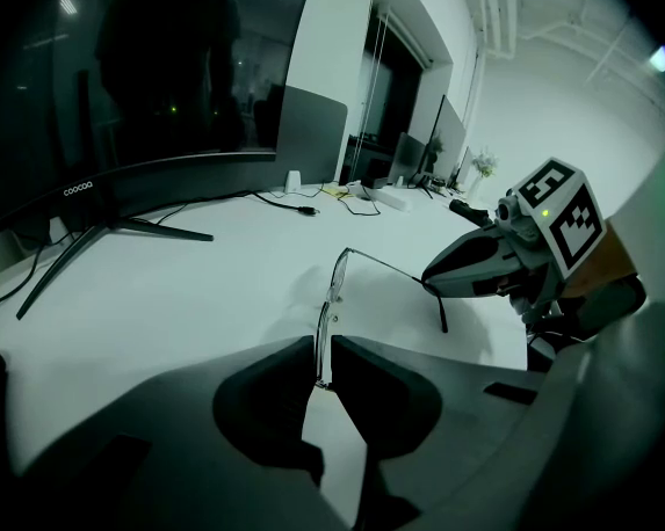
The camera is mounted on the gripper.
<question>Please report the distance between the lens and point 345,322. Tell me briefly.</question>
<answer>In this image, the depth of point 345,322 is roughly 18.1 centimetres.</answer>
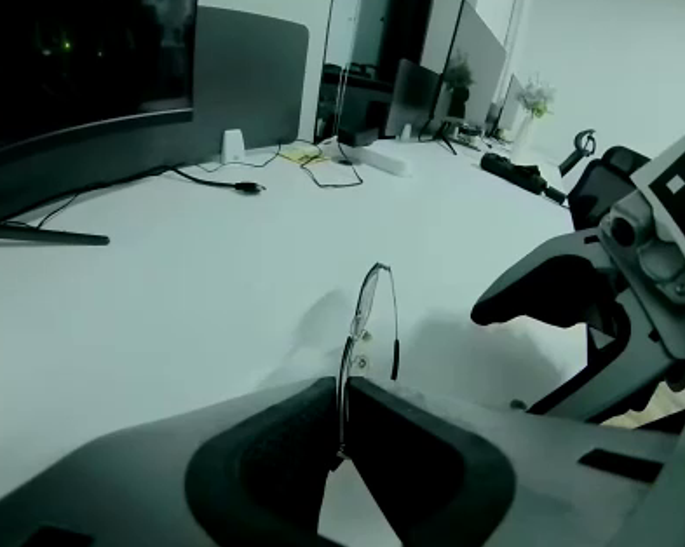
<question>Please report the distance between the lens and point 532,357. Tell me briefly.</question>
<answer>In this image, the depth of point 532,357 is roughly 21.4 centimetres.</answer>
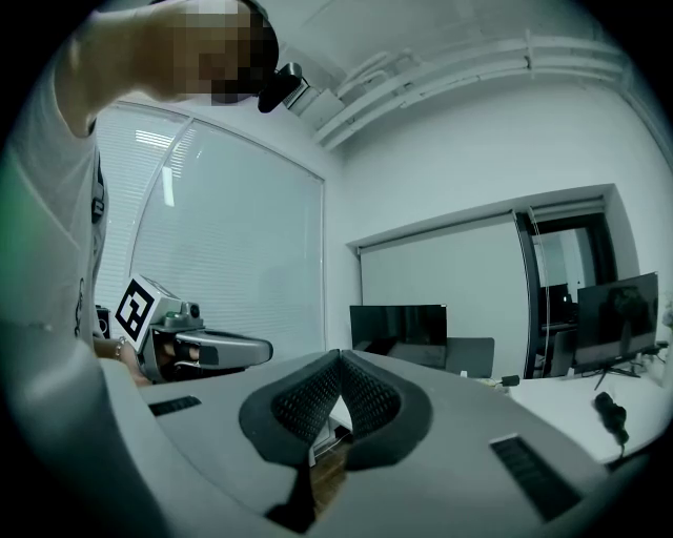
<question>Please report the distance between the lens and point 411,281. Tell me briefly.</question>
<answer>In this image, the depth of point 411,281 is roughly 123.9 centimetres.</answer>
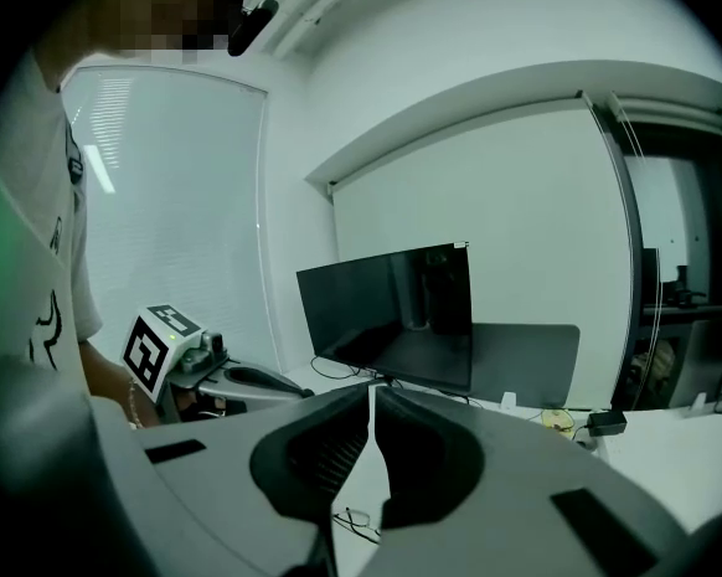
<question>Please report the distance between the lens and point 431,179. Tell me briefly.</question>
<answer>In this image, the depth of point 431,179 is roughly 70.4 centimetres.</answer>
